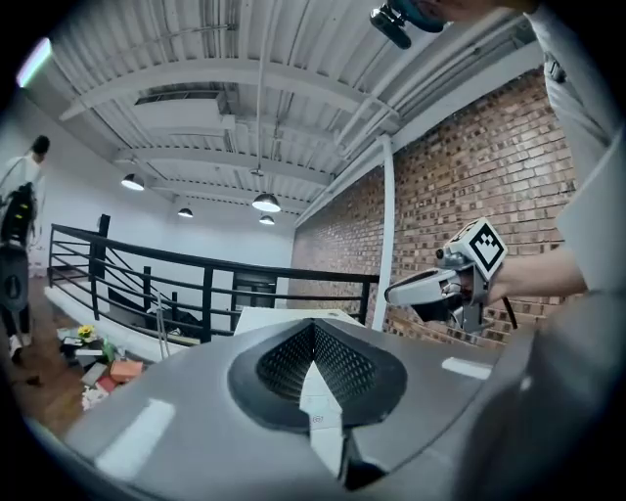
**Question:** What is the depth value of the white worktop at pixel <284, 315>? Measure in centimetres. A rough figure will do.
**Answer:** 74

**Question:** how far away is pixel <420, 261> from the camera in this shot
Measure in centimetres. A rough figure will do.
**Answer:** 105

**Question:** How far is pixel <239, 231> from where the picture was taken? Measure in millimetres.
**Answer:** 5240

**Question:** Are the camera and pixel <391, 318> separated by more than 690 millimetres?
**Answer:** Yes.

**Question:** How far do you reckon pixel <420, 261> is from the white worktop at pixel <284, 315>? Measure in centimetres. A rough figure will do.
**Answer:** 110

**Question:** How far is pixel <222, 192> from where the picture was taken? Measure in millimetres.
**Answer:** 4083

